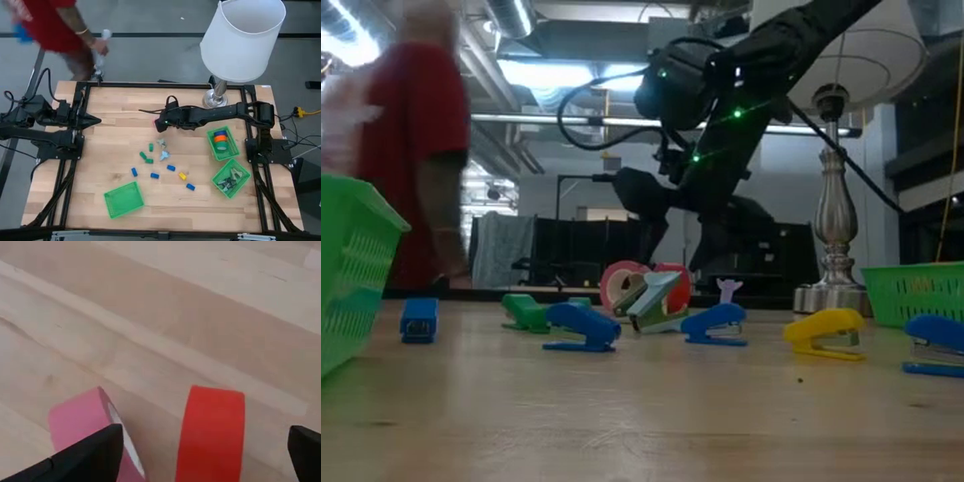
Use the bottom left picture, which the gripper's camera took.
What forward distance along the gripper's pointing direction separates the fingertips from the pink tape roll at (79, 418)?
=> That'd be 0.7 centimeters.
Could you work out the full three-part move from my fingertips to the red tape roll at (208, 450)?
=> Move the gripper 0.1 centimeters left, 0.0 centimeters down and 0.8 centimeters back.
Determine whether the gripper is lined up with the pink tape roll at (79, 418) to a tolerance of 4 centimeters. True or false?
=> False
